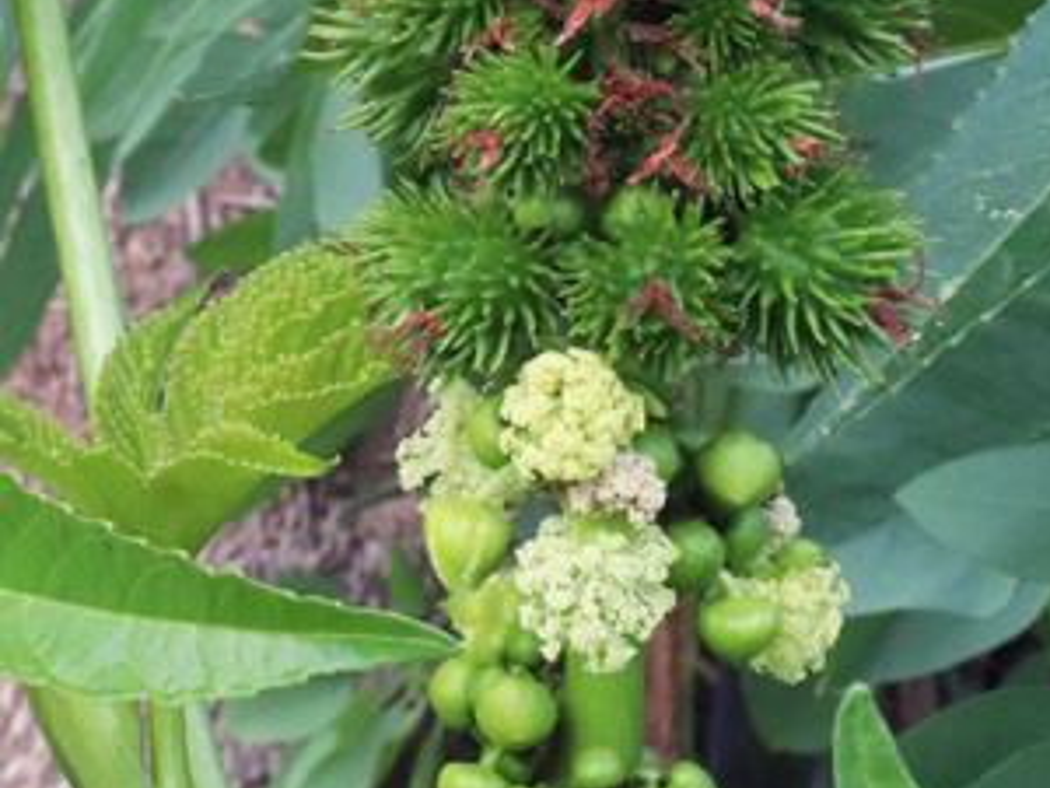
Between the spiky green seed pod at (411, 15) and the cream flower cluster at (596, 590), how far is it? Answer: About 0.071 m.
In this picture, how far from the camera is the spiky green seed pod at (411, 15)? Answer: About 0.384 m.
Quick check: how far is the point at (467, 418) from the point at (568, 751)? Answer: About 0.040 m.
